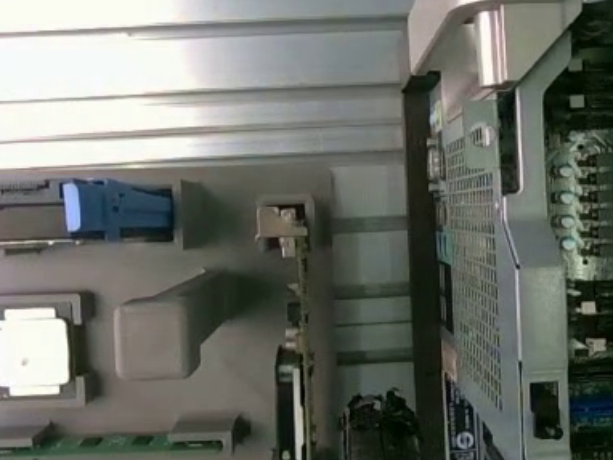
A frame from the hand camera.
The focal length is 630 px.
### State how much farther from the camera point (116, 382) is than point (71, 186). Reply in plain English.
Depth-wise, point (116, 382) exceeds point (71, 186) by 16.4 centimeters.

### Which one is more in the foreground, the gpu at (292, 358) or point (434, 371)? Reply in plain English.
Between the gpu at (292, 358) and point (434, 371), the one that comes first in depth is the gpu at (292, 358).

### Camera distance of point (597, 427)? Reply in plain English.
The photo places point (597, 427) at a depth of 35.6 centimeters.

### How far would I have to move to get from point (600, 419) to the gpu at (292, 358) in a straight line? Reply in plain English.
Between point (600, 419) and the gpu at (292, 358), the distance is 18.9 centimeters.

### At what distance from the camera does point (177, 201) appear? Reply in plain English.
The z-distance from the camera to point (177, 201) is 33.7 centimeters.

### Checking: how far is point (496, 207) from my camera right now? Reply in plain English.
In camera coordinates, point (496, 207) has a depth of 22.7 centimeters.

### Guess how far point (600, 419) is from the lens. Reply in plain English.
The camera is separated from point (600, 419) by 35.5 centimeters.

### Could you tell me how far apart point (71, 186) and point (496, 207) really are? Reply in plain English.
The distance from point (71, 186) to point (496, 207) is 14.8 centimeters.

